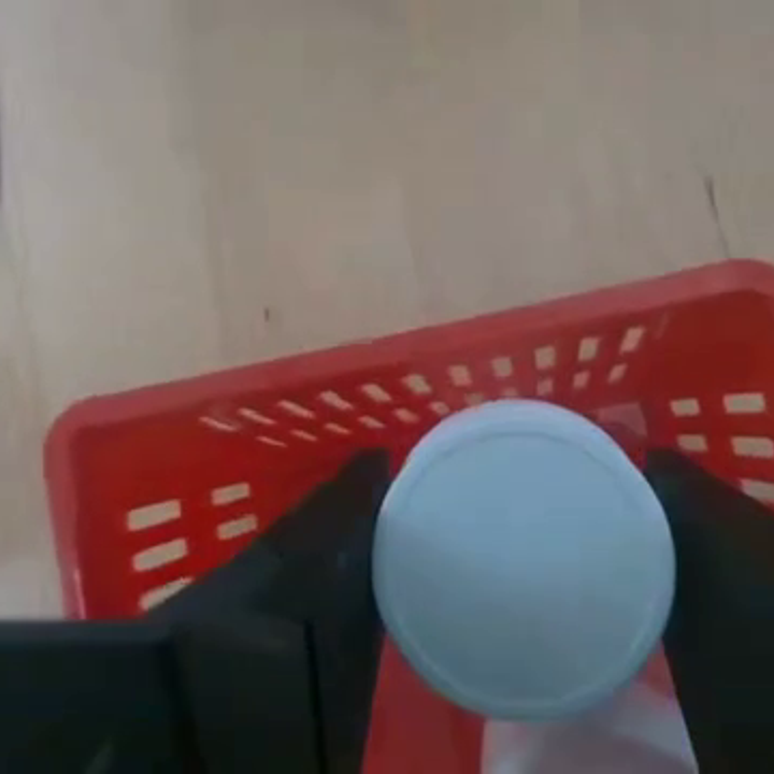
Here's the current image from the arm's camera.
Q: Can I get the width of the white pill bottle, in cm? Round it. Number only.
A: 3
